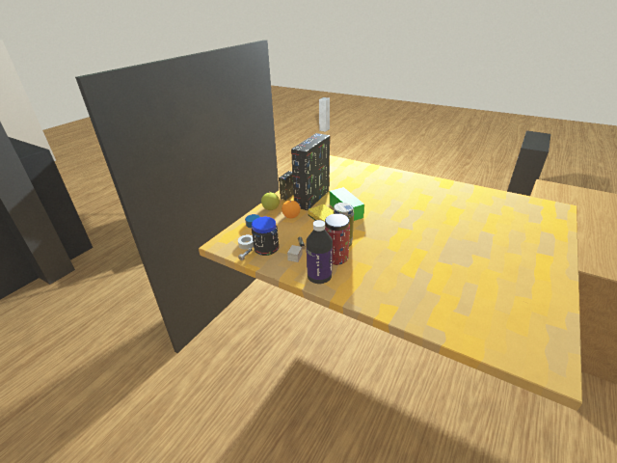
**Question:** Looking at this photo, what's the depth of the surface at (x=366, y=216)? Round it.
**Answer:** 126 cm

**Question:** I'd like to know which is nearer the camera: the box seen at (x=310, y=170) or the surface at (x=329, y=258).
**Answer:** the surface at (x=329, y=258)

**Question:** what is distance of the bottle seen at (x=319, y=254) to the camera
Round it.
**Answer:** 92 cm

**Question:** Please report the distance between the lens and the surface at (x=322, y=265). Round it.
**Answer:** 94 cm

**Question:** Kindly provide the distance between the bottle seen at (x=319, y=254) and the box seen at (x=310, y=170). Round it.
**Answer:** 41 cm

